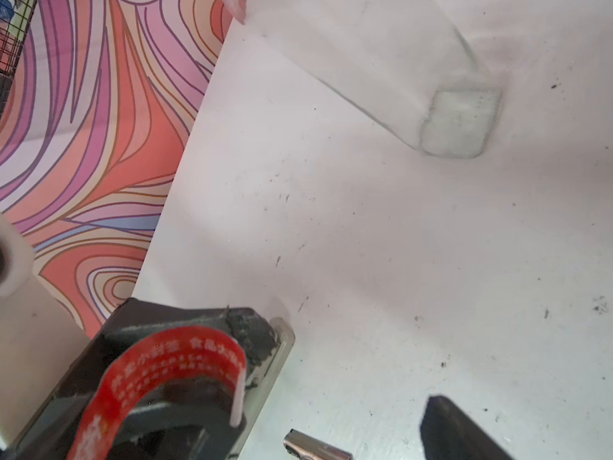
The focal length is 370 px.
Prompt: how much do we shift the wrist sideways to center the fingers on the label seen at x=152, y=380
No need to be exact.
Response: 3 centimetres to the left

